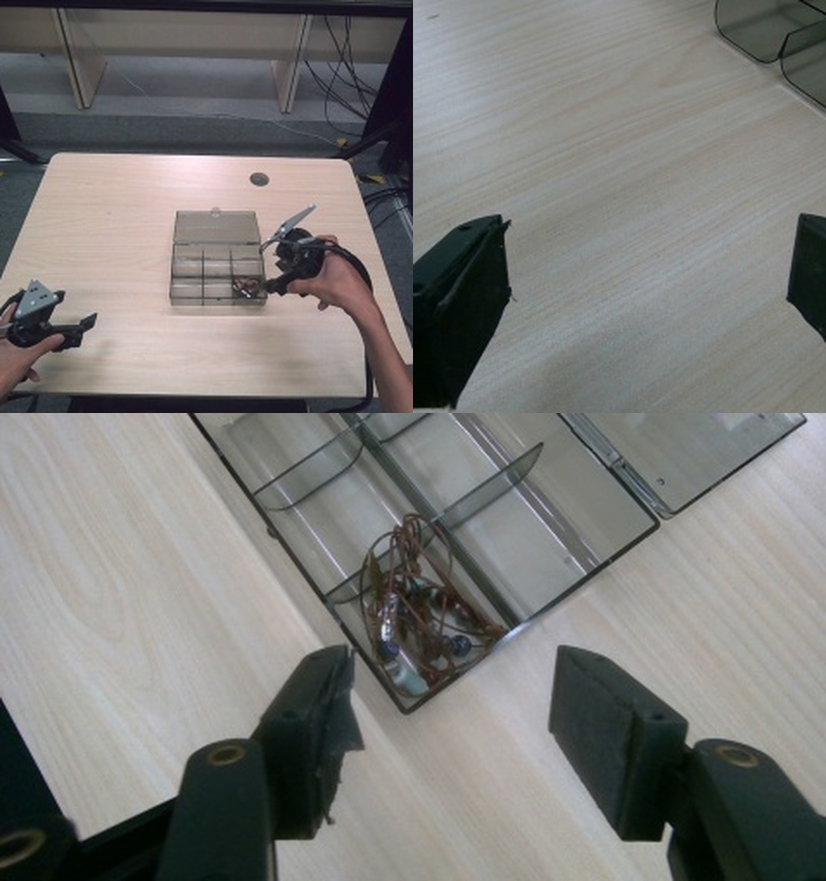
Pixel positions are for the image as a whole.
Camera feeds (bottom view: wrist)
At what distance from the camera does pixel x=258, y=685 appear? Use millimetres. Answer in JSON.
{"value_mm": 202}
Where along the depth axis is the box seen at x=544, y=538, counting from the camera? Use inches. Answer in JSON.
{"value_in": 8.1}
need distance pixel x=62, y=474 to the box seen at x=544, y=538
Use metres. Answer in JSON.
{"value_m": 0.253}
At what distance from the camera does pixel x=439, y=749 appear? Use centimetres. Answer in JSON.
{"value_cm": 19.4}
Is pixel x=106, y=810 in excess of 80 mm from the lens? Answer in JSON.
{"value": true}
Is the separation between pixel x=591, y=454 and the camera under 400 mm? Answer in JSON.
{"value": true}
